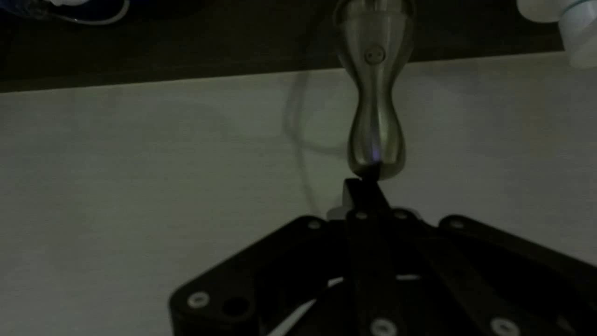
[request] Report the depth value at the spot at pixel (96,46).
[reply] 0.377 m
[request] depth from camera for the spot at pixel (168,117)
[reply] 0.353 m
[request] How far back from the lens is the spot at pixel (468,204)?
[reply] 0.278 m
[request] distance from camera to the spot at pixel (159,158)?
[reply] 0.342 m
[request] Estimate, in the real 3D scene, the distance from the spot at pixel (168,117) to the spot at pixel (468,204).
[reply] 0.294 m
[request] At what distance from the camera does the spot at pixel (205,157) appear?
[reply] 0.334 m
